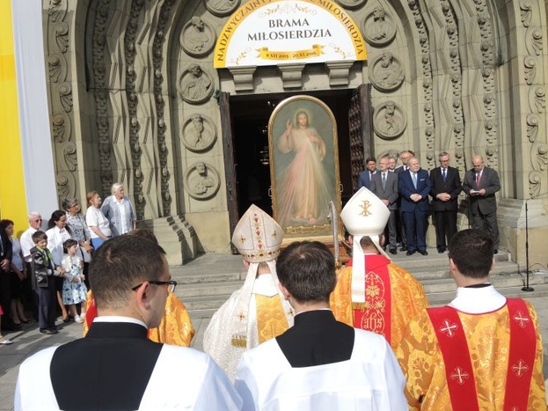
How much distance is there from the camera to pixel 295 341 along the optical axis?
2057 mm

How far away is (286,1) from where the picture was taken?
403 inches

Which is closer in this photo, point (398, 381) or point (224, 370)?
point (398, 381)

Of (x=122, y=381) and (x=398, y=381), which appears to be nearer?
(x=122, y=381)

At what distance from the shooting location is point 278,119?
29.8 ft

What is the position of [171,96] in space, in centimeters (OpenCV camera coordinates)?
(-183, -196, 1034)

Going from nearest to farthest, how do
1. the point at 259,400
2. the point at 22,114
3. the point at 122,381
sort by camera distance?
the point at 122,381 < the point at 259,400 < the point at 22,114

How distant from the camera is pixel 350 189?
1307cm

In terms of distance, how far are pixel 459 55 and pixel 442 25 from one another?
23.1 inches

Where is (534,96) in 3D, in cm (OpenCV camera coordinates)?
(394, -165, 871)

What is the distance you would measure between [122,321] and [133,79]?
28.4 feet

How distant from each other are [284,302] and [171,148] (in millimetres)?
7063

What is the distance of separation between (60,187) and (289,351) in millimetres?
7442

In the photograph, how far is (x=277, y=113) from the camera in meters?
9.05

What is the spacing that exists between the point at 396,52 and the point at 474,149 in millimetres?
2300

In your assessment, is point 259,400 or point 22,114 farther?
point 22,114

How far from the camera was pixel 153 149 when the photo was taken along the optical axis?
9.89 meters

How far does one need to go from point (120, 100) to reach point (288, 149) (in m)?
2.89

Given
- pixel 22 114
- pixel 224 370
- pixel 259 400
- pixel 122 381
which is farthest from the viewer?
pixel 22 114

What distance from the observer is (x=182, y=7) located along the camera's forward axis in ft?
33.5

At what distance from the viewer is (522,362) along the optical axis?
2526mm

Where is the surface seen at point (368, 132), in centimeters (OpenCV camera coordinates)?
(166, -129, 1014)

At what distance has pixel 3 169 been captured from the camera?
8072 millimetres
